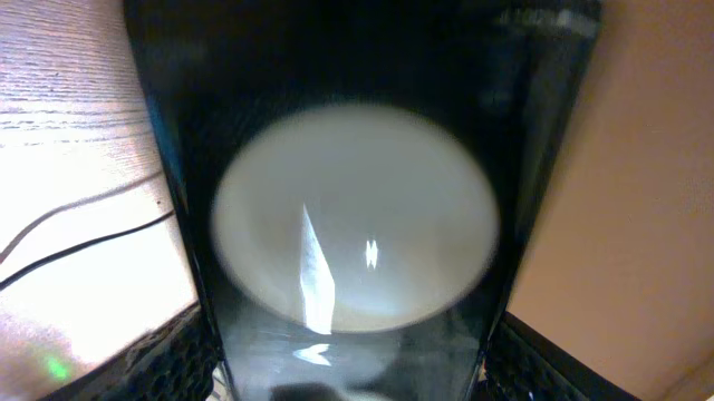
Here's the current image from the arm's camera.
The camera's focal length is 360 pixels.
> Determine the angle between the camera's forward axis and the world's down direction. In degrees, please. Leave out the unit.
81
